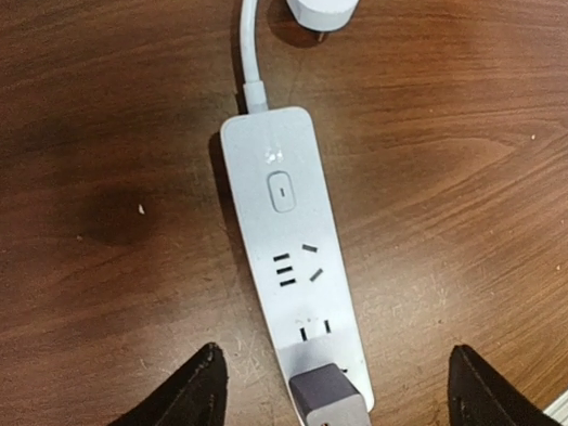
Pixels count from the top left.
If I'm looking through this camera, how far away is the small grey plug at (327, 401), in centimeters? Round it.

14 cm

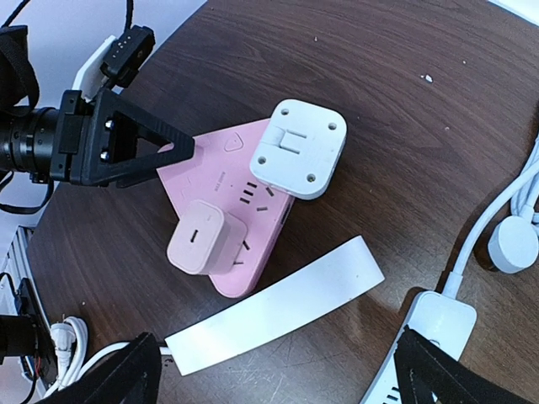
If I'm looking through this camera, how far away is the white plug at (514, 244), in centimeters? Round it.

14 cm

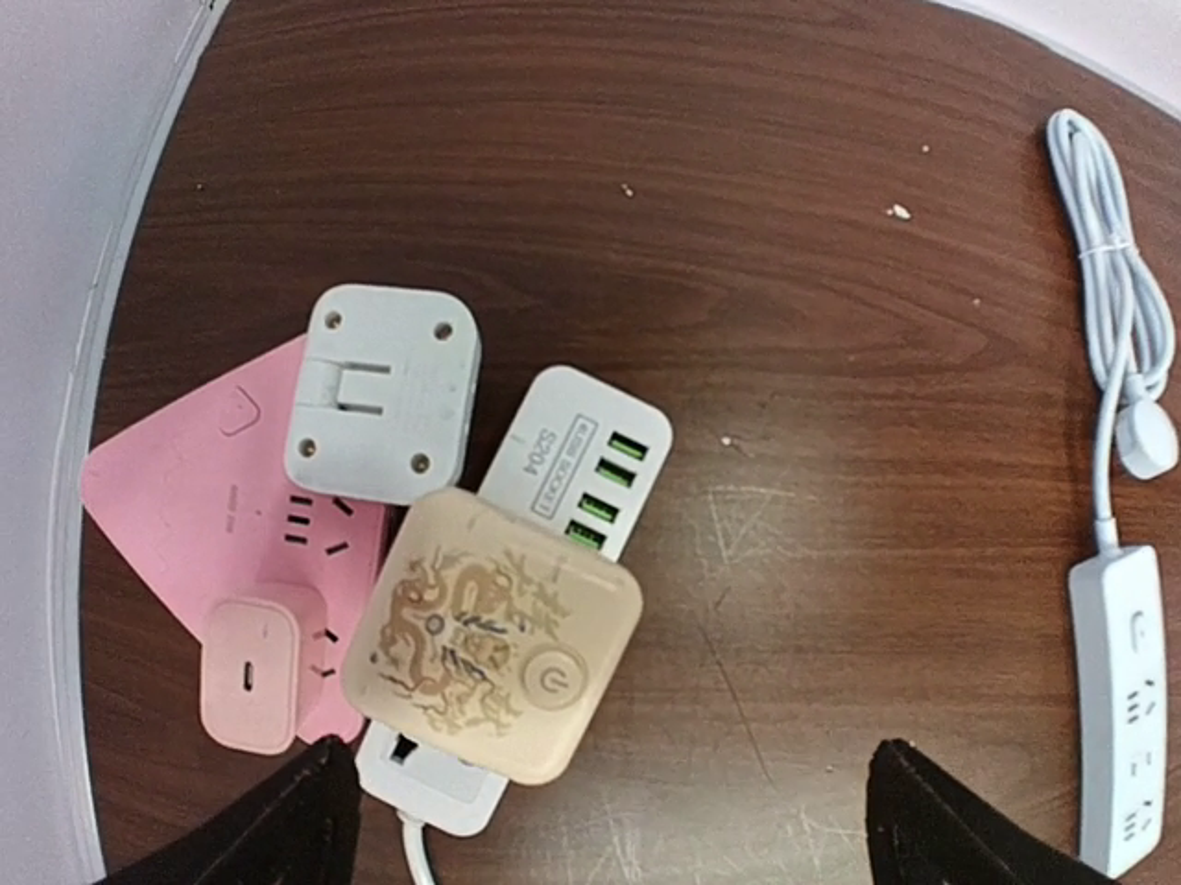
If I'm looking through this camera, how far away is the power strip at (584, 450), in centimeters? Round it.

20 cm

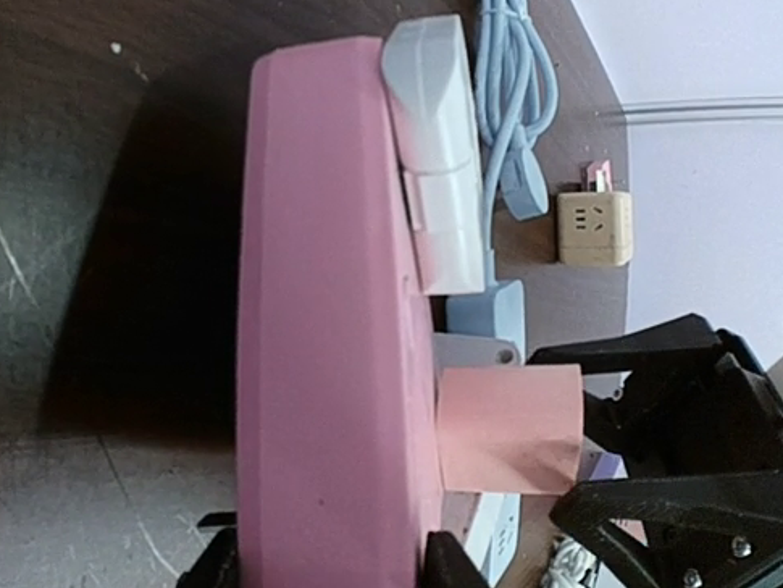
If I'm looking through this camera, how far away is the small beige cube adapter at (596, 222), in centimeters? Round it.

38 cm

